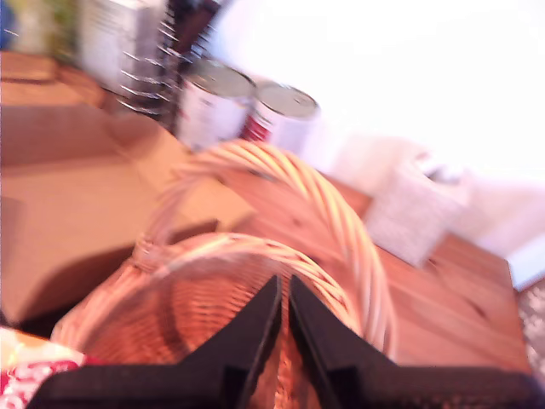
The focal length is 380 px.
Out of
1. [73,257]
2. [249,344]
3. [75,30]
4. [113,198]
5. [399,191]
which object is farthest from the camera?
[75,30]

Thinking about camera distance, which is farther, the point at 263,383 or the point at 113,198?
the point at 113,198

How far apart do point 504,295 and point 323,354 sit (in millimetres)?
594

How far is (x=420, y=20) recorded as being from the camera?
0.510 m

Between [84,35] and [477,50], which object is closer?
[477,50]

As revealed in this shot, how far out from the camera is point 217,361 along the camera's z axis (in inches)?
3.08

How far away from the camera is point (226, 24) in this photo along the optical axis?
1.977 ft

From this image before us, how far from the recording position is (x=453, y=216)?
0.496 meters

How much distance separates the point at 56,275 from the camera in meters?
0.270

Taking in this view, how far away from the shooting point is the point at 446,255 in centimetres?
60.5

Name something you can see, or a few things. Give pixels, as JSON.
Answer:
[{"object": "handle", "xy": [335, 210]}]

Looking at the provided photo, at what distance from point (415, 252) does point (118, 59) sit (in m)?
0.546

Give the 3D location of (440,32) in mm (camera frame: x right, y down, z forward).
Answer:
(213, -228, 508)

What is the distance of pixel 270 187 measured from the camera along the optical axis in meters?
0.604

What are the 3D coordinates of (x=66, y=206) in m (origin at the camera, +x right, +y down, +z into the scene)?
(-0.210, 0.000, 0.384)

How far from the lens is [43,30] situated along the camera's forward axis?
1.926ft

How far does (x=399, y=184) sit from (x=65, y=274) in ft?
1.294

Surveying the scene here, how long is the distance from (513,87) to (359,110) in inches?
8.01
